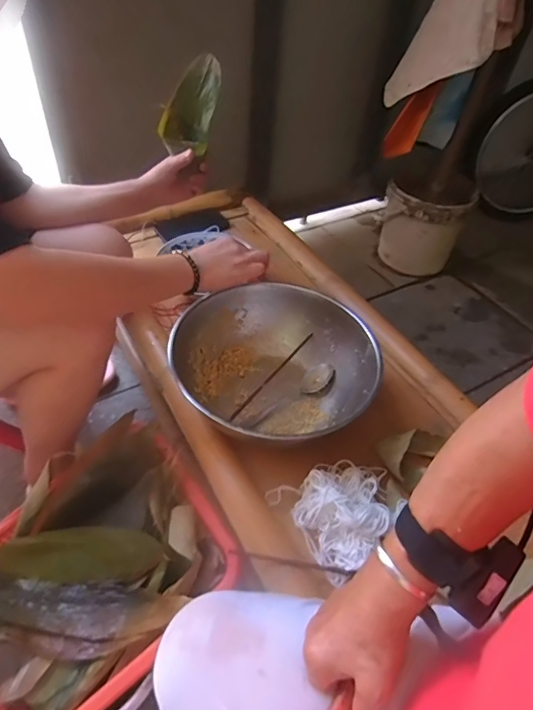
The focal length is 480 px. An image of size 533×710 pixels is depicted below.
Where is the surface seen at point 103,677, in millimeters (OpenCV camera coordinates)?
(-219, 433, 638)

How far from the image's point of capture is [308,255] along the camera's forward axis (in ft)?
3.42

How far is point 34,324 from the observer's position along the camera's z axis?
556 millimetres

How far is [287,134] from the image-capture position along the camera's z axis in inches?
63.32

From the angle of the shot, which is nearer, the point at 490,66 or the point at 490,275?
the point at 490,66

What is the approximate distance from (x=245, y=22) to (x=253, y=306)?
41.76 inches

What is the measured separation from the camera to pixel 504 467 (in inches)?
13.05

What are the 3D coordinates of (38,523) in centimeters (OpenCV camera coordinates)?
(-34.2, 25.3, 71.3)

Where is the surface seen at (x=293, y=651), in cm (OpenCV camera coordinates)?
(2.5, 27.1, 43.4)

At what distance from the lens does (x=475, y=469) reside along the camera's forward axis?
0.34 metres

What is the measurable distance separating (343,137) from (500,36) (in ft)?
2.01

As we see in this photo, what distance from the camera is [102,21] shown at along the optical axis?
151.6 centimetres

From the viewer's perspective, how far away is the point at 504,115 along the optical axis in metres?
1.85

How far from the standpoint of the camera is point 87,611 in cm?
68.1

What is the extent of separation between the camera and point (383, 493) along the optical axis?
0.68 m

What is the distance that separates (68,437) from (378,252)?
48.03 inches

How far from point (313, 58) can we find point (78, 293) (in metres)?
1.23

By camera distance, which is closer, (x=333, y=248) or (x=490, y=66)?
(x=490, y=66)

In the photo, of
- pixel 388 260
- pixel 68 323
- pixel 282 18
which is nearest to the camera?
pixel 68 323

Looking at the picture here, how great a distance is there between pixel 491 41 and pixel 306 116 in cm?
63.5

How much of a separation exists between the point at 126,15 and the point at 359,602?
1763 millimetres

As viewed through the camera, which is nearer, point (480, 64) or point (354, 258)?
point (480, 64)

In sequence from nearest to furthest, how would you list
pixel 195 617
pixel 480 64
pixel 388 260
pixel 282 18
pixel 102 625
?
pixel 195 617 < pixel 102 625 < pixel 480 64 < pixel 282 18 < pixel 388 260
